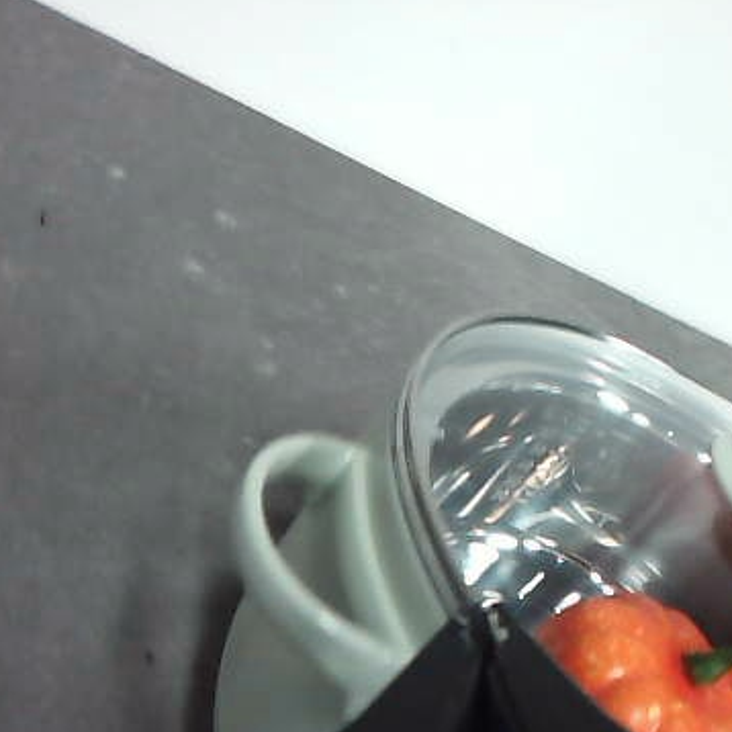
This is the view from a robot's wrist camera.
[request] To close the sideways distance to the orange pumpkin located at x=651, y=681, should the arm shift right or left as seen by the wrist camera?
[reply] right
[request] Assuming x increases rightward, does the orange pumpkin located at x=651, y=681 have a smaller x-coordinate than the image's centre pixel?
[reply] no
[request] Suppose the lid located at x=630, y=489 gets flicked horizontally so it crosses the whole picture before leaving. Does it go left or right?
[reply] left
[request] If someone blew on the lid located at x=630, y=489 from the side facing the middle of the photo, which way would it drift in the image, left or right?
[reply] right
